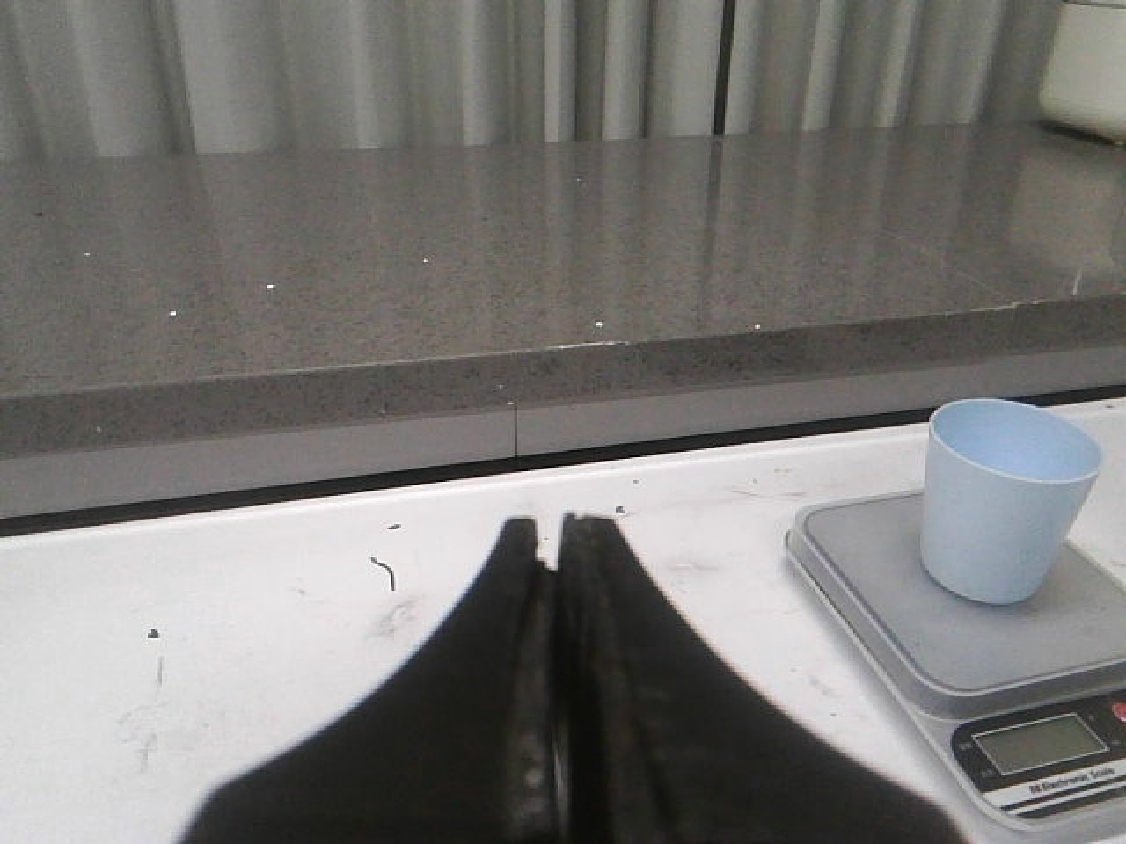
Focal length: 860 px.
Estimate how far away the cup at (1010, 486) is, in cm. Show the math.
Physical span ≈ 10.2 cm
Opposite edges: (998, 605), (1020, 403)
Apparent span = sqrt((1020 - 998)^2 + (605 - 403)^2) = 203 px
Depth = focal length * physical span / apparent span = 860 * 10.2 / 203 = 43.2 cm
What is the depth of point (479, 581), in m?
0.103
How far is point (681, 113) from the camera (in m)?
1.192
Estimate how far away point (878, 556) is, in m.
0.469
